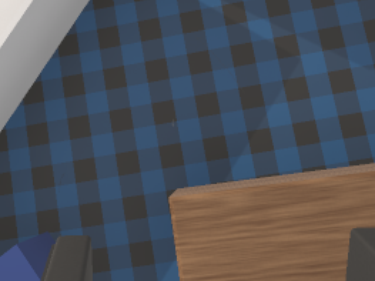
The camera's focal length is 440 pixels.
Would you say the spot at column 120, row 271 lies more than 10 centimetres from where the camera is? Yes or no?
Yes
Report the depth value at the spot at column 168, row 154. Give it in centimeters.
20.6 centimetres
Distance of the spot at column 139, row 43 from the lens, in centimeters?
20.9 centimetres
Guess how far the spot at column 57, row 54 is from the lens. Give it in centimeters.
20.9 centimetres
